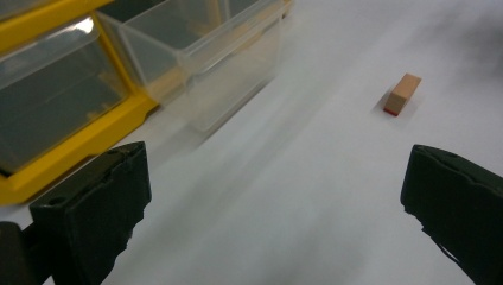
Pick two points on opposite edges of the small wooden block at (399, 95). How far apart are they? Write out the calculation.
Real span ≈ 4.1 cm
Edges: (388, 112), (414, 76)
Apparent span = √((414 − 388)² + (112 − 76)²) = 44 px
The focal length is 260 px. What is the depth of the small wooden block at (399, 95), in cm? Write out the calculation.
Depth = focal length × real span ÷ apparent span = 260 × 4.1 ÷ 44 = 24.2 cm
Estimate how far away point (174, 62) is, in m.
0.165
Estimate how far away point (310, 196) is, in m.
0.205
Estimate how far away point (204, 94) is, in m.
0.199
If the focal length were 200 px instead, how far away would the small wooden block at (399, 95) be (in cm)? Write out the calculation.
Depth = focal length × real span ÷ apparent span = 200 × 4.1 ÷ 44 = 18.6 cm
